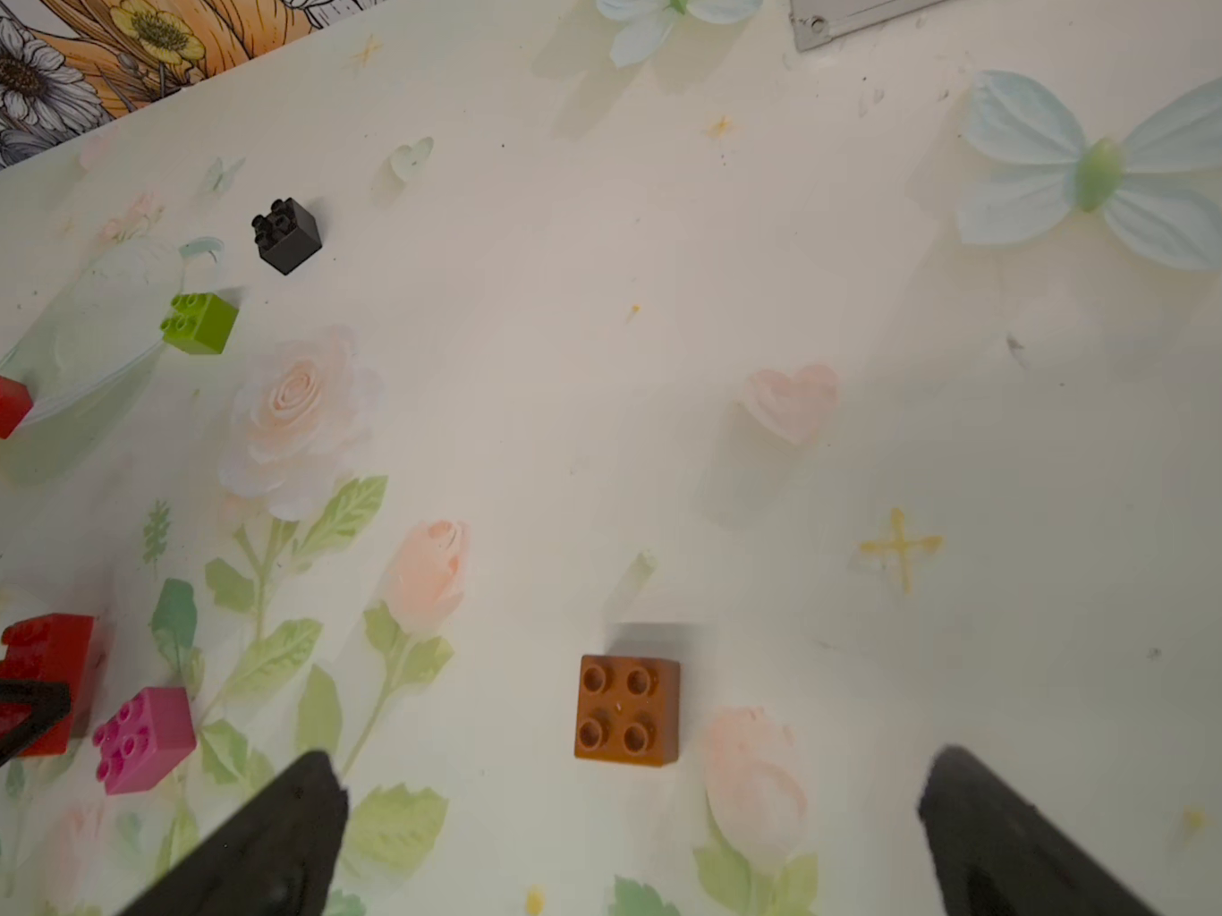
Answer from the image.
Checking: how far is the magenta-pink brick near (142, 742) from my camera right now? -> It's roughly 27cm from the lens.
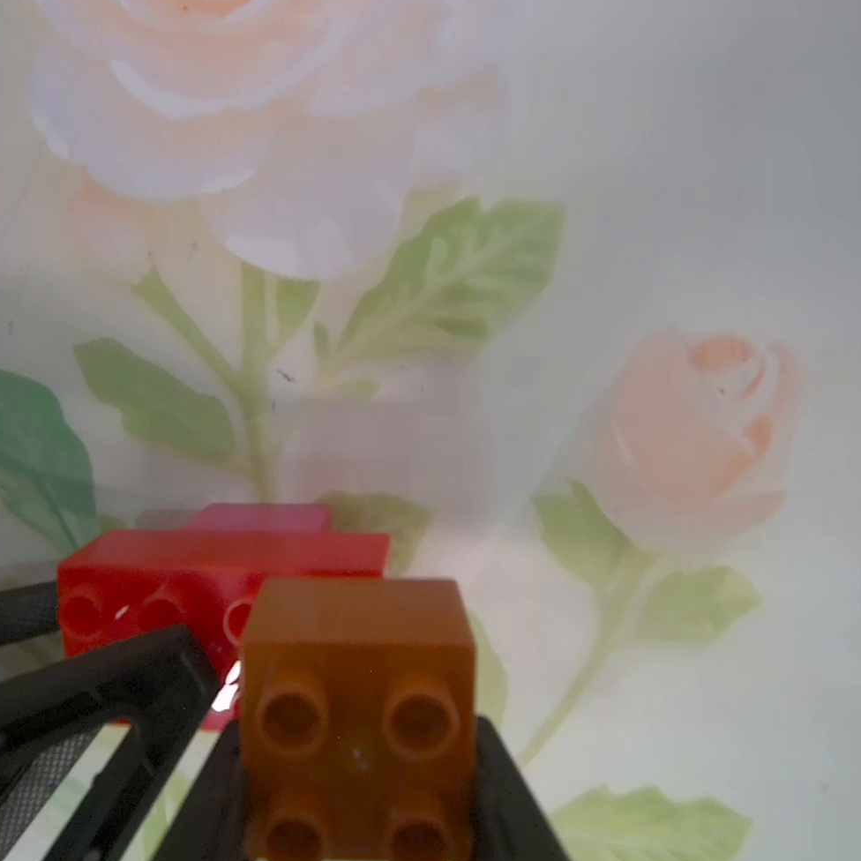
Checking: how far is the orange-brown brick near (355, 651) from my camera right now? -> It's roughly 8cm from the lens.
